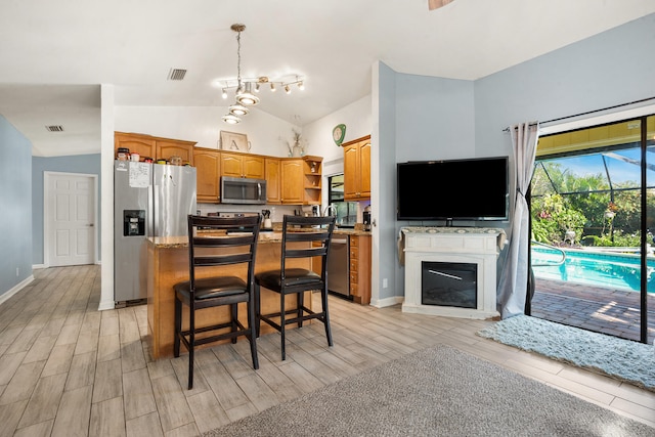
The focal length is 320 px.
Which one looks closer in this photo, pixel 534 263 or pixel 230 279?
pixel 230 279

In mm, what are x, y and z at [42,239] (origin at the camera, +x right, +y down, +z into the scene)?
(-6245, 471, 7012)

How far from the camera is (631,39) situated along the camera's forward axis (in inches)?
111

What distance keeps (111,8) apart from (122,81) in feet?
5.28

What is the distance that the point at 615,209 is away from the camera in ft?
10.2

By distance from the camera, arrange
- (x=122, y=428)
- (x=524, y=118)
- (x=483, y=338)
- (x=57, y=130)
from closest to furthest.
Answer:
(x=122, y=428) → (x=483, y=338) → (x=524, y=118) → (x=57, y=130)

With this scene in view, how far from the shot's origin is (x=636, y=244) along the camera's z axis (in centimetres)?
297

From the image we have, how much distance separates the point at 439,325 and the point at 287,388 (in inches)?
73.8

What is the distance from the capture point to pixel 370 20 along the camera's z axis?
130 inches

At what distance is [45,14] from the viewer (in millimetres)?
2570

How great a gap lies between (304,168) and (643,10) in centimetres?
464

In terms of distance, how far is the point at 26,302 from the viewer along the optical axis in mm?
4230

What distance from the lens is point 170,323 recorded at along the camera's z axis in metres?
2.57

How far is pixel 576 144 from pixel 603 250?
3.68ft

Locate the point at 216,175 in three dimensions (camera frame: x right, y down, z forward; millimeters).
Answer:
(-1886, -730, 5434)

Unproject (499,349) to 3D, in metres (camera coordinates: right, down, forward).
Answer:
(1.47, 1.11, 2.72)

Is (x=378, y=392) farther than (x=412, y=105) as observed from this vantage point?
No

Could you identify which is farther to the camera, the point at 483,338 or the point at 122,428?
the point at 483,338

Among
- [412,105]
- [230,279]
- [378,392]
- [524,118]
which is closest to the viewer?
[378,392]

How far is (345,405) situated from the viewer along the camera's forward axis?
1884mm

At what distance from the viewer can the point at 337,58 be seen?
162 inches

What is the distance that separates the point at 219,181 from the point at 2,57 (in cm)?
286

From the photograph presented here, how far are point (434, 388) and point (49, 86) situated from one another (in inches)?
197
